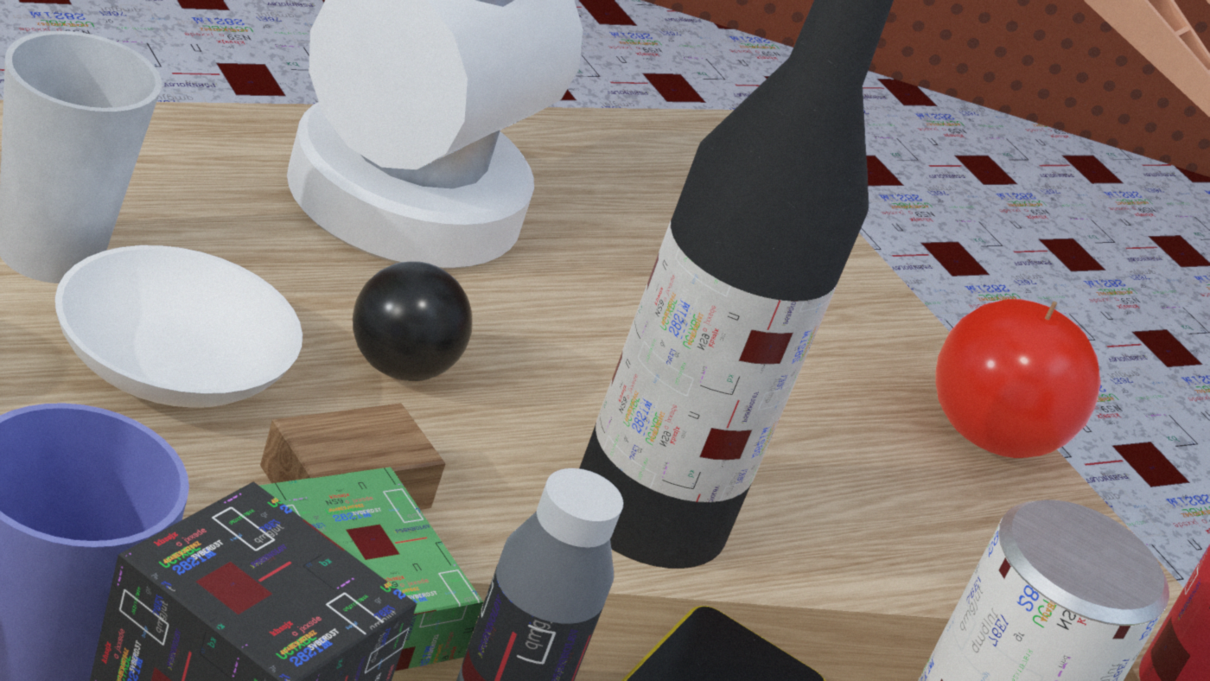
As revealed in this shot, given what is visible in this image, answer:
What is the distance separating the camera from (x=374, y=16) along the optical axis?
105.2 centimetres

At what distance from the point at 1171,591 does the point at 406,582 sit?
0.422m

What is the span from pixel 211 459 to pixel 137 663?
0.249 meters

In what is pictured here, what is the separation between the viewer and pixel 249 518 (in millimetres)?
709

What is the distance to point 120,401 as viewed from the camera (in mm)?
946

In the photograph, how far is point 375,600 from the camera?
69.5cm

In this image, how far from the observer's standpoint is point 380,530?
2.870 feet

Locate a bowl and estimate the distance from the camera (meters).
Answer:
[177, 325], 0.997 meters

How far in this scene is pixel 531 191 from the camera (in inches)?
44.89

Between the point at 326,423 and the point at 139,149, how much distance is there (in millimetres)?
163

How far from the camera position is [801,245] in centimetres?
87.0

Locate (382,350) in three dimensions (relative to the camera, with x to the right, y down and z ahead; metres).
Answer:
(-0.103, 0.005, 0.991)

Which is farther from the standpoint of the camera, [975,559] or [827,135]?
[975,559]

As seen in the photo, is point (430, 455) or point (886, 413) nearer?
point (430, 455)

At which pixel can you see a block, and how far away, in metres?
[354, 448], 0.922 metres

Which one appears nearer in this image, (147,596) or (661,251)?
(147,596)

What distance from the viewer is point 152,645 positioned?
2.241 feet

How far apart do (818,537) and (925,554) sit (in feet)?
0.182

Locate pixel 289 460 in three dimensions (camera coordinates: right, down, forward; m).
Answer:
(-0.134, 0.051, 0.913)
